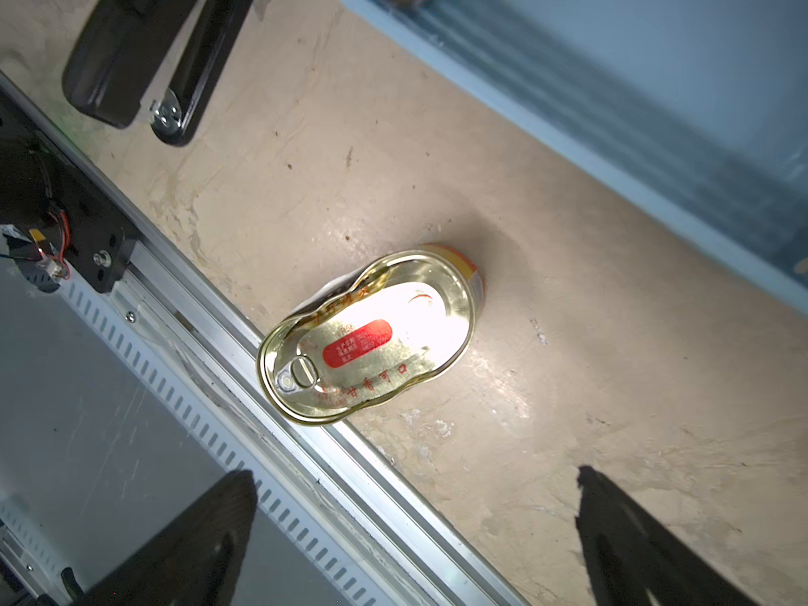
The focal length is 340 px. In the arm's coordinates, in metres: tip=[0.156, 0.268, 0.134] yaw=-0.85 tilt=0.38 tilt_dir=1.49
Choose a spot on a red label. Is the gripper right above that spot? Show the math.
Red label: at (371, 336)
Going straight down, the gripper lands at: (472, 345)
Gap right in the picture ~ -0.052 m
Gap up in the picture ~ 0.012 m
Picture right, in the arm's axes = (cos(yaw), sin(yaw)) = (cos(-0.85), sin(-0.85)) = (0.660, -0.751)
Picture up, in the arm's axes = (-sin(yaw), cos(yaw)) = (0.751, 0.660)
Move = gap right * picture right + gap up * picture up = -0.052 * (0.660, -0.751) + 0.012 * (0.751, 0.660) = (-0.025, 0.047) m
New position = tip + move = (0.156, 0.268) + (-0.025, 0.047) = (0.131, 0.315) m
Length of the move = sqrt((-0.025)**2 + 0.047**2) = 0.053 m
Lined up (within 0.02 m)? 0.053 >= 0.02, so no
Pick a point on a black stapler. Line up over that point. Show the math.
Black stapler: at (145, 62)
Going straight down, the gripper lands at: (472, 345)
Gap right in the picture ~ -0.187 m
Gap up in the picture ~ 0.155 m
Picture right, in the arm's axes = (cos(yaw), sin(yaw)) = (cos(-0.85), sin(-0.85)) = (0.660, -0.751)
Picture up, in the arm's axes = (-sin(yaw), cos(yaw)) = (0.751, 0.660)
Move = gap right * picture right + gap up * picture up = -0.187 * (0.660, -0.751) + 0.155 * (0.751, 0.660) = (-0.007, 0.243) m
New position = tip + move = (0.156, 0.268) + (-0.007, 0.243) = (0.149, 0.511) m
Length of the move = sqrt((-0.007)**2 + 0.243**2) = 0.243 m
Lined up before the move (within 0.02 m)? 0.243 >= 0.02, so no
